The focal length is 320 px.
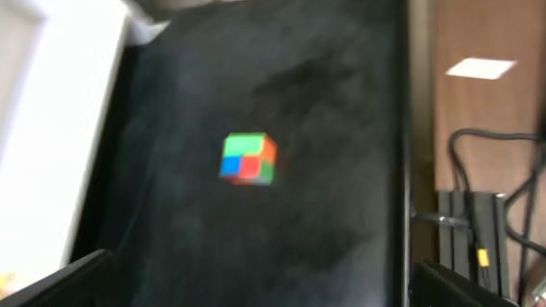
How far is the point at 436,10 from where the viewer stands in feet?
1.46

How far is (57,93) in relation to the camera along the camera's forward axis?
0.46 metres

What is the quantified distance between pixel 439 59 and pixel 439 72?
1.9 centimetres

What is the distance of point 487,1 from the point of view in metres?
0.42

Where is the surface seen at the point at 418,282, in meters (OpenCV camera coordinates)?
(0.044, 0.039, 0.094)

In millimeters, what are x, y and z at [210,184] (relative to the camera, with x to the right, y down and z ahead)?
(-88, 44, 441)

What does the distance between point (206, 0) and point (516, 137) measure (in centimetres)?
49.7

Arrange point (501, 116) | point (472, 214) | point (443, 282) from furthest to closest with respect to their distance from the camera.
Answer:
1. point (501, 116)
2. point (472, 214)
3. point (443, 282)

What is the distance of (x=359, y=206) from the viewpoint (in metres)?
0.37

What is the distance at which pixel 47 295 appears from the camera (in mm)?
67

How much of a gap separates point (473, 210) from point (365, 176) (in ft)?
0.39

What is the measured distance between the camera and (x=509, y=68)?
1.278ft

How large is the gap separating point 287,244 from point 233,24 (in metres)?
0.35

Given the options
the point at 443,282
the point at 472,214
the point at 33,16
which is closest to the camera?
the point at 443,282

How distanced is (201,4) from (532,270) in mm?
582

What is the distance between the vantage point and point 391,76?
40.7 centimetres

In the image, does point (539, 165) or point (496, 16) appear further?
point (496, 16)

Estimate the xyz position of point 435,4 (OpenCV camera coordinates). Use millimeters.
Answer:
(227, -209, 447)

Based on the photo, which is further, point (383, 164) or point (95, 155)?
point (95, 155)

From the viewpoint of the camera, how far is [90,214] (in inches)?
19.33

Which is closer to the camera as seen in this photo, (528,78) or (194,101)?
(528,78)

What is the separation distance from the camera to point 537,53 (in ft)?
1.26

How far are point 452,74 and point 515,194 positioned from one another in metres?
0.17
